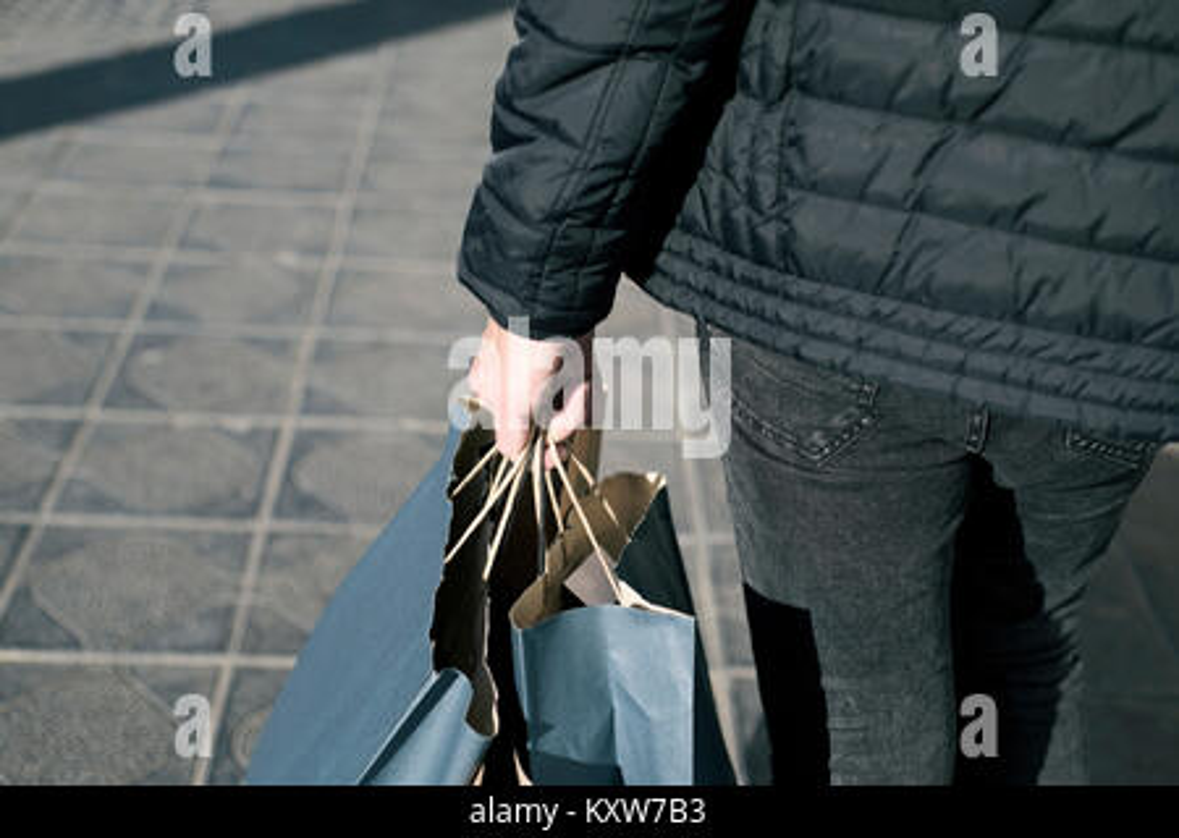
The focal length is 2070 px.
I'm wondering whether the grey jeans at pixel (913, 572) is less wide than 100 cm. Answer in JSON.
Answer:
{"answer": true}
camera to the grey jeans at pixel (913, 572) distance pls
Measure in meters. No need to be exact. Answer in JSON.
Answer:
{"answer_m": 1.58}
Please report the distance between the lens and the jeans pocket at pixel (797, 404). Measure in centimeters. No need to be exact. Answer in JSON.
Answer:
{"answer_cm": 151}
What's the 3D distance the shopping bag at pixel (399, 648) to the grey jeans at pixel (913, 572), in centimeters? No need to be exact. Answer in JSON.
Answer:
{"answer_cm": 40}
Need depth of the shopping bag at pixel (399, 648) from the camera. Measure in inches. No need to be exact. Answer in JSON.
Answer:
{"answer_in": 59}
